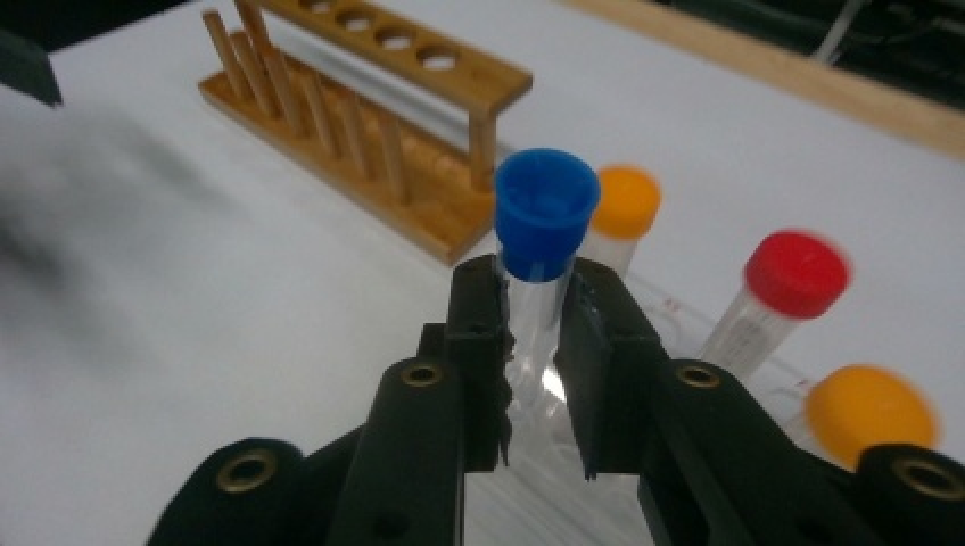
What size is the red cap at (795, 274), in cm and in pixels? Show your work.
True span ~ 2.0 cm
Endpoints: (772, 306), (820, 242)
Apparent span = sqrt((820 - 772)**2 + (306 - 242)**2) = 80 px
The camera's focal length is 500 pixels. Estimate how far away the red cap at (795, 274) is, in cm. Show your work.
Depth = focal length * true span / apparent span = 500 * 2.0 / 80 = 12.5 cm
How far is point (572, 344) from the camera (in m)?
0.090
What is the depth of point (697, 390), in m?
0.068
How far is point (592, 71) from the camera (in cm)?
38.5
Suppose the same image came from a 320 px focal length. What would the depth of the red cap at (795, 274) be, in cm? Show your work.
Depth = focal length * true span / apparent span = 320 * 2.0 / 80 = 8.0 cm
